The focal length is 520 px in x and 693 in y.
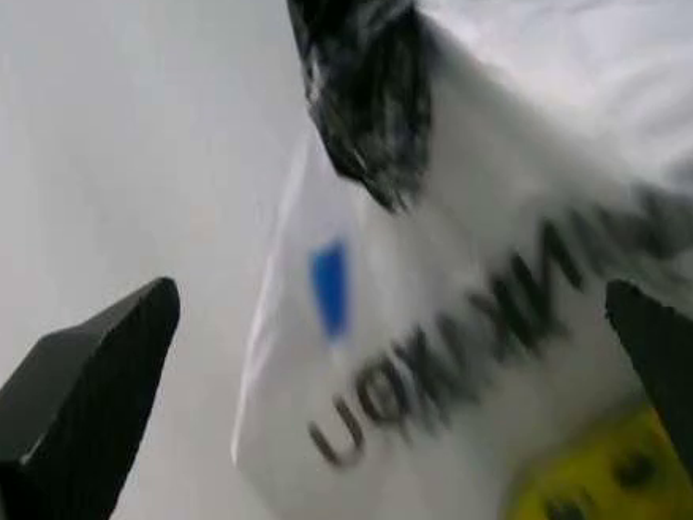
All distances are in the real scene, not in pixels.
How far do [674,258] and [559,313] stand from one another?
0.05 meters

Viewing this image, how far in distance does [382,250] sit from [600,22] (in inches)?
4.29

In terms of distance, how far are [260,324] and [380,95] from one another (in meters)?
0.17

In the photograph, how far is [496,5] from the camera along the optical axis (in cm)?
19.1

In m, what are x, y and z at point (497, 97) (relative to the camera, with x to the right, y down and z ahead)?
(0.055, -0.044, 0.190)

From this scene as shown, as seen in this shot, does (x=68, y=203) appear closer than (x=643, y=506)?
No

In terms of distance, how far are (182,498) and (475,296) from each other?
0.43 metres

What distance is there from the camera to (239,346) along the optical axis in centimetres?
37.5

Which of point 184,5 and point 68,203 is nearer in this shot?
point 184,5

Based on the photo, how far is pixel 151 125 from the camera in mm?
348

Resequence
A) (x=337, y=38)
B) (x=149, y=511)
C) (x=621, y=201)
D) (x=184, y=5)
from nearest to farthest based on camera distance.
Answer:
1. (x=621, y=201)
2. (x=337, y=38)
3. (x=184, y=5)
4. (x=149, y=511)

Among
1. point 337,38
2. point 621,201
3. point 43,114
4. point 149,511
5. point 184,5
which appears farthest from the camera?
point 149,511

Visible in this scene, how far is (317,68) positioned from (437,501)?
0.17m

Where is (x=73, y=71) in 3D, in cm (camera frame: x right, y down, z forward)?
(-20.1, -10.4, 37.7)

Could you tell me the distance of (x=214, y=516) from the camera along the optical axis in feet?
1.64

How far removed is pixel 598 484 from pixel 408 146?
13.0 centimetres

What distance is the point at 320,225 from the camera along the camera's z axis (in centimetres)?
27.0

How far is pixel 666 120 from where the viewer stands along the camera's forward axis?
15.6 cm

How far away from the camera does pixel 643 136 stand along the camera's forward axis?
0.16 metres

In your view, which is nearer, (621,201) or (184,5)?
(621,201)

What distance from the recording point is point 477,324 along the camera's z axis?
21.7 cm

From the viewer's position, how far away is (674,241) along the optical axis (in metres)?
0.15

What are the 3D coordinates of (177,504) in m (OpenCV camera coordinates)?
(-0.182, 0.199, 0.545)
